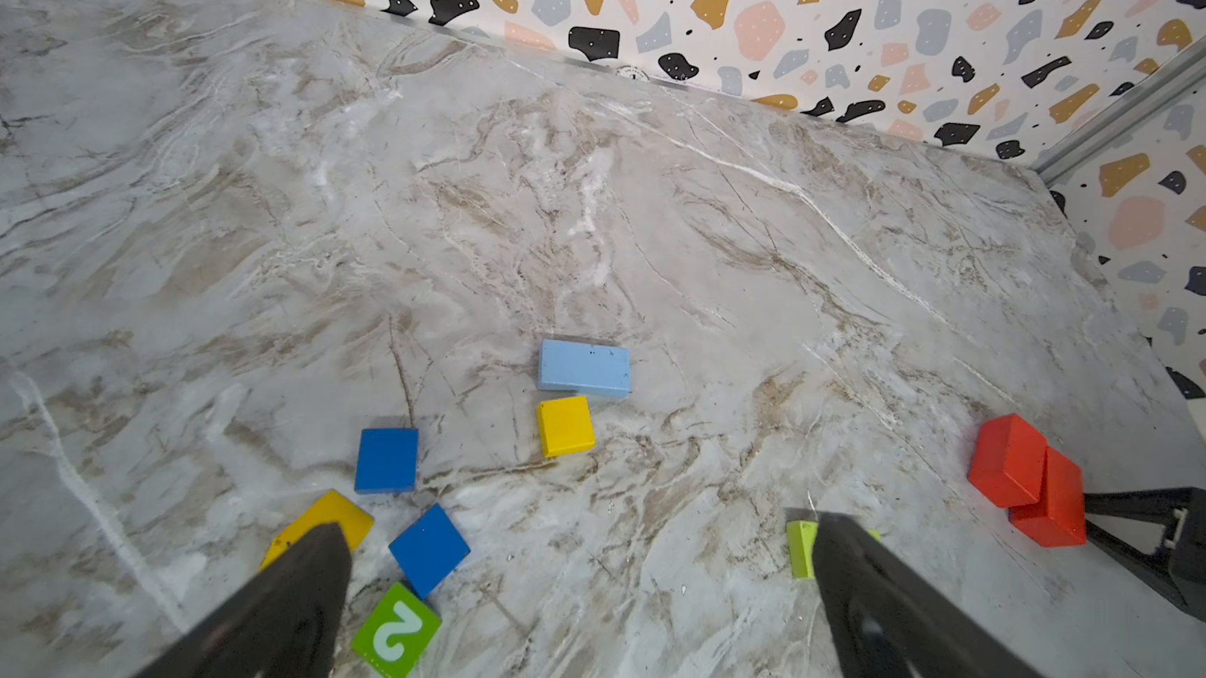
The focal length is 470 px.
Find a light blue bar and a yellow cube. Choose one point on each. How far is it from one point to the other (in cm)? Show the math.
Light blue bar: at (584, 367), depth ≈ 31.6 cm
Yellow cube: at (566, 426), depth ≈ 29.3 cm
Offset in the image plane ≈ 3.2 cm
Depth offset = 31.6 - 29.3 = 2.3 cm
Total distance = sqrt(offset in the image plane^2 + depth offset^2) = sqrt(3.2^2 + 2.3^2) = 3.9 cm
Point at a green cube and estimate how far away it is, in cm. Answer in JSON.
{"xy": [398, 630], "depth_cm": 22.5}
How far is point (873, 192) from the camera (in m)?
0.521
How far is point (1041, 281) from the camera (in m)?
0.525
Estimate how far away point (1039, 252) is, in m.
0.553
